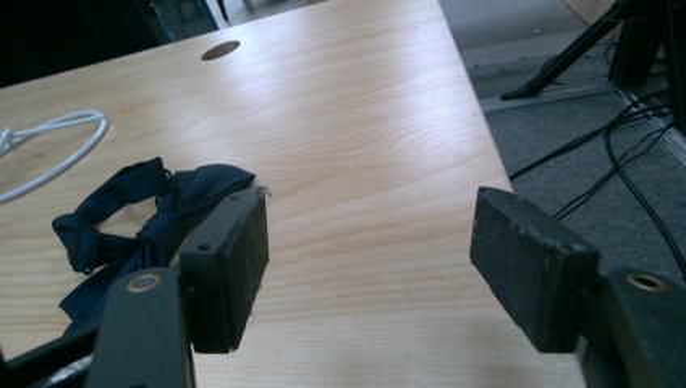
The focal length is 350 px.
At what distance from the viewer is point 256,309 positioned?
0.491 feet

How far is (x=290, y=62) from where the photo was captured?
32.7cm

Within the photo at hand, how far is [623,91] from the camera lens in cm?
122.7

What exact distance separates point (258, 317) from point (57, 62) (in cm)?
150.9

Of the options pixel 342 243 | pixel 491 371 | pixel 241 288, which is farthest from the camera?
pixel 342 243

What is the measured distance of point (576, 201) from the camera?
3.226 feet

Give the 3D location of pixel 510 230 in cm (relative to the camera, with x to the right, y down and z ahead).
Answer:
(4.0, 0.8, 8.2)

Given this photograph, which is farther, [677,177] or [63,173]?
[677,177]

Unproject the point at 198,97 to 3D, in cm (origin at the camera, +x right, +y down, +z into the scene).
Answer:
(-13.3, -9.0, 32.4)

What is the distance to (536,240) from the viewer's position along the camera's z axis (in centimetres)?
7.3

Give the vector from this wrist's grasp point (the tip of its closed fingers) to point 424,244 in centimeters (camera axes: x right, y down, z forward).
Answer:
(2.7, 1.3, 3.9)

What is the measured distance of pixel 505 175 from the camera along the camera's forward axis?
0.166 metres

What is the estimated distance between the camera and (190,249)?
7.1 cm

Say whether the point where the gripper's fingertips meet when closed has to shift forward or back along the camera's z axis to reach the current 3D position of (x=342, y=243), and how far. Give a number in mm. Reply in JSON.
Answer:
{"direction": "forward", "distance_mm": 51}

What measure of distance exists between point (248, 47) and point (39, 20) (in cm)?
123.2

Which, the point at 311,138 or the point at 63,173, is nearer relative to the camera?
the point at 311,138

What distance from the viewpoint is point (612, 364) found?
62 millimetres

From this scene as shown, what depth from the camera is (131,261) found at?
18.3 centimetres

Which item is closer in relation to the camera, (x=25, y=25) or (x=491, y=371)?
(x=491, y=371)

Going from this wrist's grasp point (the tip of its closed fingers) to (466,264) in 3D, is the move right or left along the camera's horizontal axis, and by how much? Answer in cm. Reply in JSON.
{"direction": "right", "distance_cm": 4.1}

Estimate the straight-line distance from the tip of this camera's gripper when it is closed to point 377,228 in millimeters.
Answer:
53

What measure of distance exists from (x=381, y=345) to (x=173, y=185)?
0.153 m

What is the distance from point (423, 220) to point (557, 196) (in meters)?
1.039

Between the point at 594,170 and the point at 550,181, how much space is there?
127 millimetres

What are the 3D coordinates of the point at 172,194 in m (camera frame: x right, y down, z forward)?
(-0.098, 0.000, 0.202)

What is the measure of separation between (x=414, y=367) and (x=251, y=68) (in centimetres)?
30.9

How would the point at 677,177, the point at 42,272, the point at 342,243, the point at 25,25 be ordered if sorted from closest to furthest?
the point at 342,243, the point at 42,272, the point at 677,177, the point at 25,25
